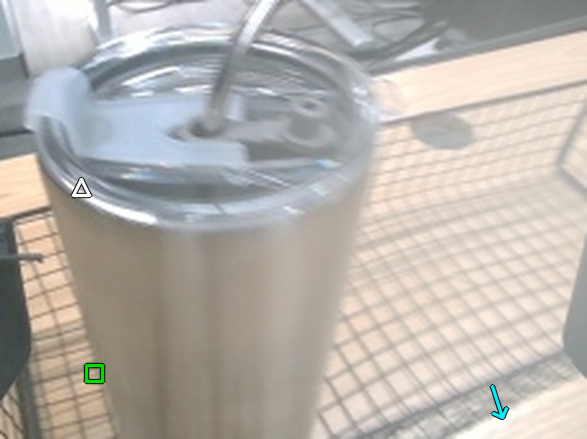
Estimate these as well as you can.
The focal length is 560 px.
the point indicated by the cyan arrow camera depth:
26 centimeters
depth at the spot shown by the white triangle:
12 centimeters
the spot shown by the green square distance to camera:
27 centimeters
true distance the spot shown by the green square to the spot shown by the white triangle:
18 centimeters
